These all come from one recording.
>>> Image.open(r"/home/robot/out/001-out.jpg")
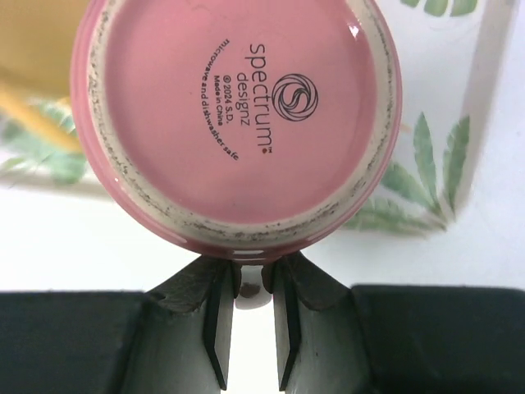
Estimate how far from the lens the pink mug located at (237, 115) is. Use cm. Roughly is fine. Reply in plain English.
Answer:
Seen from the camera, the pink mug located at (237, 115) lies at a depth of 10cm.
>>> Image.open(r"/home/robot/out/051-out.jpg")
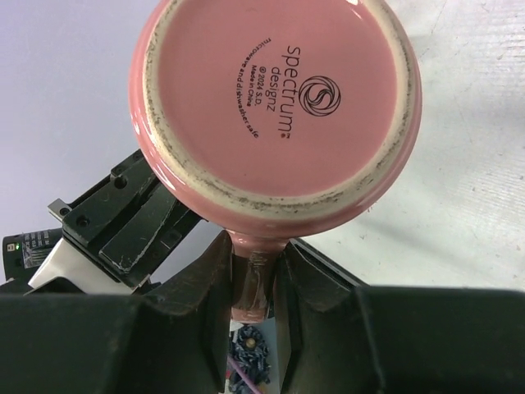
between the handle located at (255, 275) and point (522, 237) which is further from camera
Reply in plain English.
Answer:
In terms of distance to the camera, between the handle located at (255, 275) and point (522, 237) the larger belongs to point (522, 237).
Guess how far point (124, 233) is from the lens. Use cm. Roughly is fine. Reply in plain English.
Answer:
From where the picture was taken, point (124, 233) is about 20cm away.
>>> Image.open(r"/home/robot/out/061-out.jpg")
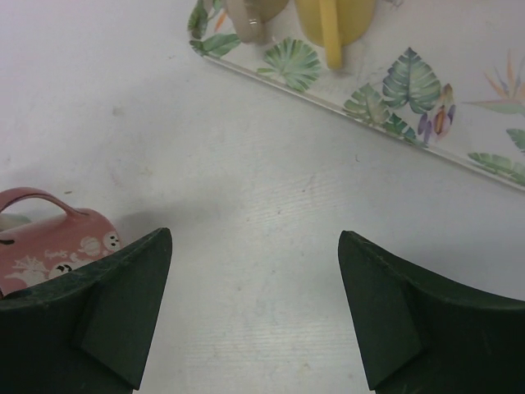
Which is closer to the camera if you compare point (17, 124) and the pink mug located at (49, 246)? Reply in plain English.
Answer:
The nearer to the camera, of point (17, 124) and the pink mug located at (49, 246), is the pink mug located at (49, 246).
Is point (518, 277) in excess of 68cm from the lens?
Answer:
no
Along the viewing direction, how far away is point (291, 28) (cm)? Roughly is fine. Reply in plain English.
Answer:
In camera coordinates, point (291, 28) has a depth of 37cm.
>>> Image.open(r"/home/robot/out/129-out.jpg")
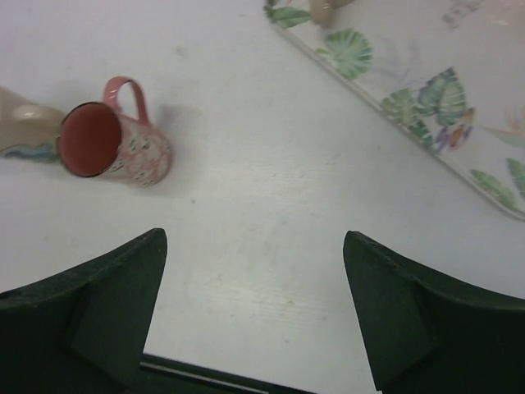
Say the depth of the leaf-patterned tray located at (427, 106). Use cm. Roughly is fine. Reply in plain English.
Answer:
The range from the camera to the leaf-patterned tray located at (427, 106) is 39cm.
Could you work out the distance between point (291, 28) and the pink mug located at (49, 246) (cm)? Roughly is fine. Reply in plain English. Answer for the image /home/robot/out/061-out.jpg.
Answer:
The actual distance between point (291, 28) and the pink mug located at (49, 246) is close to 34cm.
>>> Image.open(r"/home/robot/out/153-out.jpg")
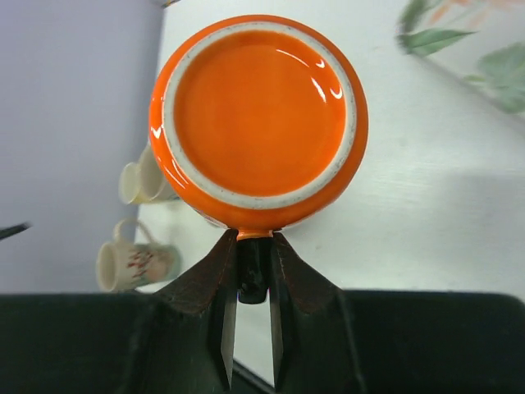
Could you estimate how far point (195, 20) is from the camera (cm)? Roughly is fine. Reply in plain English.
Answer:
Point (195, 20) is at a depth of 71cm.
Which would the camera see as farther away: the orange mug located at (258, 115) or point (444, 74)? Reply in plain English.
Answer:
Seen from the camera, of the orange mug located at (258, 115) and point (444, 74) the further one is point (444, 74).
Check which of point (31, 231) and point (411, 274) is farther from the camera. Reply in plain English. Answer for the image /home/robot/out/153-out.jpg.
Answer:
Of point (31, 231) and point (411, 274), the camera is farther from point (31, 231).
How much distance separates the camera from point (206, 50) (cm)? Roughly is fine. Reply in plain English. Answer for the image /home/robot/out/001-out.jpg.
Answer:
The distance from the camera to point (206, 50) is 9cm.
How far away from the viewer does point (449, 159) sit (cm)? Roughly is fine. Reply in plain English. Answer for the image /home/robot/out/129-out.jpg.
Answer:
From where the picture was taken, point (449, 159) is about 38cm away.
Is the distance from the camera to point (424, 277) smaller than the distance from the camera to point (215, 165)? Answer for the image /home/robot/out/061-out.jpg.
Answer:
yes
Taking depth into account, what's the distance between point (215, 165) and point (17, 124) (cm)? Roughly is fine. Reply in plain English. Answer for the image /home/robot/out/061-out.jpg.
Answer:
The vector from point (215, 165) to point (17, 124) has a length of 33cm.
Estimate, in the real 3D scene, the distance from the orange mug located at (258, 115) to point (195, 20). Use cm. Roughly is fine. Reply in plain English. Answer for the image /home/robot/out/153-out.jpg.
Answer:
The 3D distance between the orange mug located at (258, 115) and point (195, 20) comes to 70cm.
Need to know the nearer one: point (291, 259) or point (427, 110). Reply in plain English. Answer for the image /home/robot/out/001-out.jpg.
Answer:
Of point (291, 259) and point (427, 110), the lower depth value goes to point (291, 259).
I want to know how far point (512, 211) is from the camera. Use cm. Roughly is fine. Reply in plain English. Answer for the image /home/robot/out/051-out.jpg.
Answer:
In camera coordinates, point (512, 211) has a depth of 28cm.
